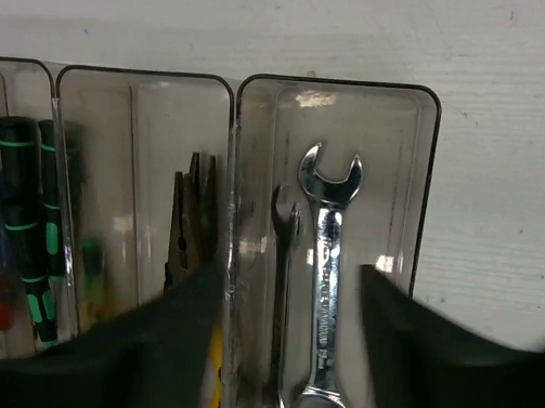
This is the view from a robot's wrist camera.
Of point x=448, y=279 and point x=274, y=385, the one farther from the camera is point x=274, y=385.
Point x=210, y=231 is at a depth of 23.0 cm.
Point x=435, y=196 lies at roughly 21.1 cm from the camera.
Point x=284, y=68 sits 21.6 cm from the camera.
The Euclidean distance from point x=435, y=196 to point x=284, y=68 measures 10.0 cm.
